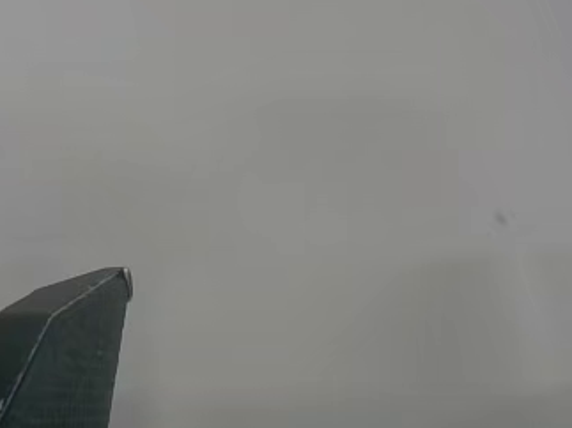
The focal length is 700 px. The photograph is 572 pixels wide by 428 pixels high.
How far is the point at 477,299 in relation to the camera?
0.12 metres

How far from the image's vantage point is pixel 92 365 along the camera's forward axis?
84 millimetres

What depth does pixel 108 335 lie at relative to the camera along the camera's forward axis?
0.09 m

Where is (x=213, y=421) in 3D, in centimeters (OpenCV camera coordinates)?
(-1.1, 3.2, 10.8)

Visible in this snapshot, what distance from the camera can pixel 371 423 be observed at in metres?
0.11

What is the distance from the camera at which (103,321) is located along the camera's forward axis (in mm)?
89

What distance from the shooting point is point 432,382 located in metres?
0.11

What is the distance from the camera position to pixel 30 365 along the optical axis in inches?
2.64

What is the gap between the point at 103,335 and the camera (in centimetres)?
8.9

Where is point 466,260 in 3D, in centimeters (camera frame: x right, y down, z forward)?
(3.3, 0.9, 12.6)

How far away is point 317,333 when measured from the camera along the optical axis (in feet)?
0.39
